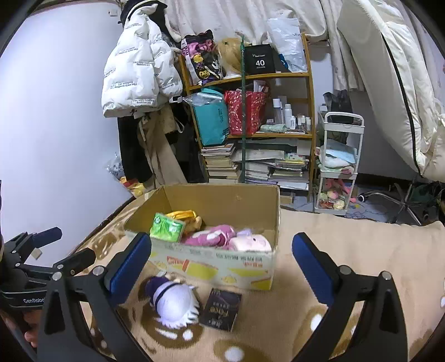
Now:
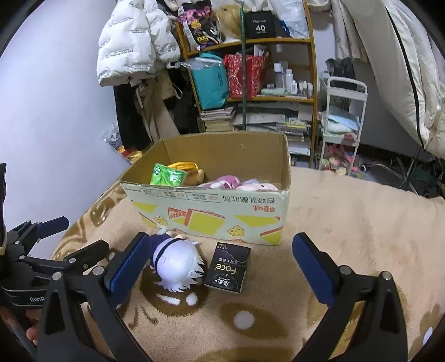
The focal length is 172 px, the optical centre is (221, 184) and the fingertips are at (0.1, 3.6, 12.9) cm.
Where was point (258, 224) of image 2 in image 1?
[249, 275]
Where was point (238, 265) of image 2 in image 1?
[229, 309]
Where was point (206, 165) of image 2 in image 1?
[204, 212]
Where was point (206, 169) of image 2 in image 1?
[204, 215]
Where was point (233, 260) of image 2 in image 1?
[225, 304]
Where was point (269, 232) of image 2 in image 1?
[259, 280]
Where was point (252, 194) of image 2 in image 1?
[241, 254]
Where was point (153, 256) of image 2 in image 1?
[153, 297]
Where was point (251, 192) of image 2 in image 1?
[241, 252]
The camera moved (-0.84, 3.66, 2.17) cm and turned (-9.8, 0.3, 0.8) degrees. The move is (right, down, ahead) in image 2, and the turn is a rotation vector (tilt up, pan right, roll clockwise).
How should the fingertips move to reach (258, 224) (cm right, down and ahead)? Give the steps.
Same point in image 1: (249, 275)
Lens distortion: too large to triangulate
Depth ≈ 20.8 cm
Right of the camera ≈ 4.7 cm
Down from the camera ≈ 5.0 cm
Offset = (right, down, depth) - fingertips = (4.7, 5.0, 20.8) - (0.1, 3.6, 12.9) = (4.6, 1.4, 7.9) cm
Would closing now pinch that exact spot? no
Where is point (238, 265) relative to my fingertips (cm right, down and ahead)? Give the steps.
Same point in image 1: (229, 309)
Lens distortion: too large to triangulate
Depth ≈ 20.1 cm
Right of the camera ≈ 2.1 cm
Down from the camera ≈ 10.3 cm
Offset = (right, down, depth) - fingertips = (2.1, 10.3, 20.1) - (0.1, 3.6, 12.9) = (2.0, 6.7, 7.2) cm
Would closing now pinch that exact spot? no
